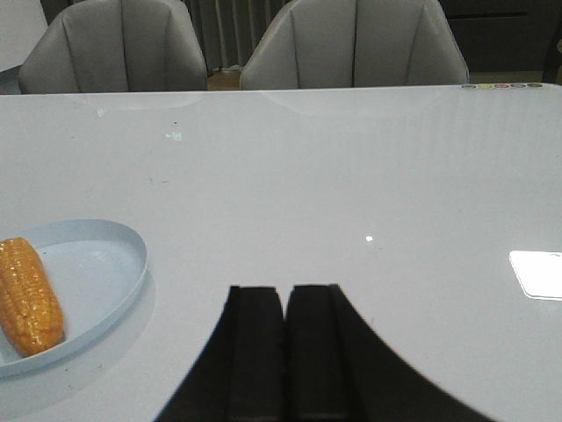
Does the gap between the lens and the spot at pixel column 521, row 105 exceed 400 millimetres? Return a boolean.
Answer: true
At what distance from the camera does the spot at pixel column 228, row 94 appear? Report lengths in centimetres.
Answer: approx. 85.8 centimetres
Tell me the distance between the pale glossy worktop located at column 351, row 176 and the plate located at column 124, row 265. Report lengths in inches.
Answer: approx. 11.1 inches
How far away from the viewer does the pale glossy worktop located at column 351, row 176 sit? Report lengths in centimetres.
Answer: approx. 53.2 centimetres
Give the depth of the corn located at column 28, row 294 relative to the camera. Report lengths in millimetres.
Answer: approx. 324 millimetres
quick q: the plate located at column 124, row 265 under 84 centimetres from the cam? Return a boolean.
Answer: true
